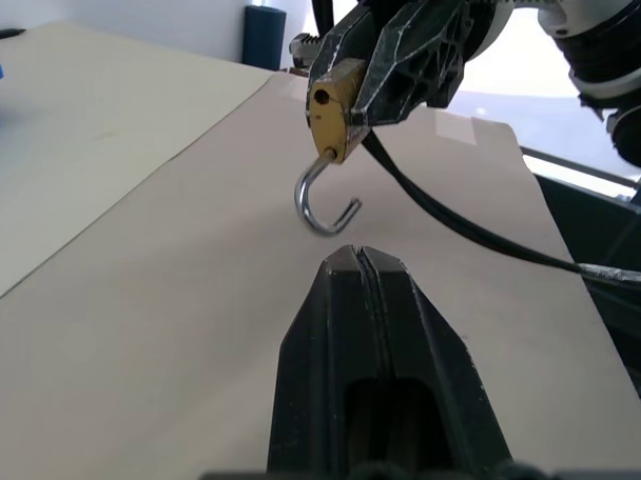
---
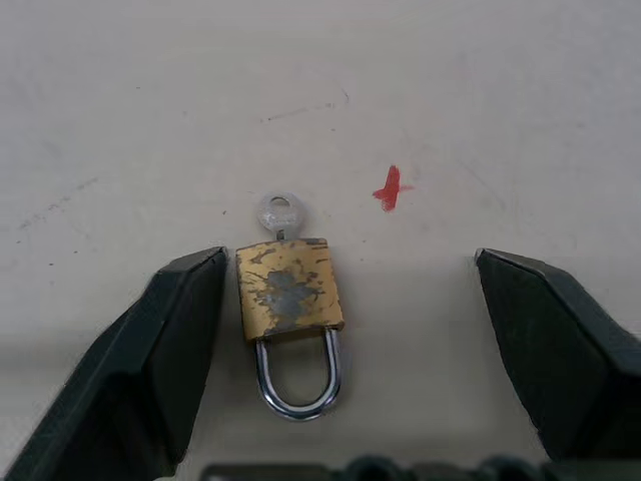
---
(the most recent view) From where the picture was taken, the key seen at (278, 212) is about 108 mm away.
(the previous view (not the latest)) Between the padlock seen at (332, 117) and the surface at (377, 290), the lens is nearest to the surface at (377, 290).
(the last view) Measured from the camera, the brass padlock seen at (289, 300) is 90 mm away.
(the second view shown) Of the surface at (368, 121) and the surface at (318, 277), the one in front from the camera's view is the surface at (318, 277).
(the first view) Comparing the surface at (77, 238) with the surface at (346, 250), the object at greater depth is the surface at (77, 238).
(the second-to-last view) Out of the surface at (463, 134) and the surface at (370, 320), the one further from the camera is the surface at (463, 134).
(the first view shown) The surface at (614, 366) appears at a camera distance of 279 mm.
